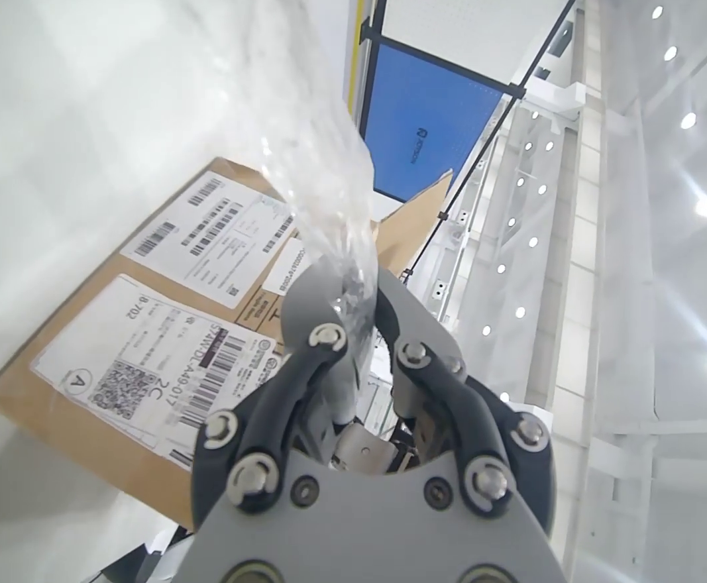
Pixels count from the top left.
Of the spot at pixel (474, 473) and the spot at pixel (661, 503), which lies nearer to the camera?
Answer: Pretty sure it's the spot at pixel (474, 473).
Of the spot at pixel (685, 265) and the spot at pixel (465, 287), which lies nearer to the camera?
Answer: Pretty sure it's the spot at pixel (685, 265).
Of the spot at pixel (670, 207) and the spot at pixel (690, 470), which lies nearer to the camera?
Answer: Pretty sure it's the spot at pixel (690, 470).
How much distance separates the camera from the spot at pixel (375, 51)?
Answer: 2.08 metres from the camera.
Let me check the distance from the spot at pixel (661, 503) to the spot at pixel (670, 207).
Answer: I'd say 4.04 metres.
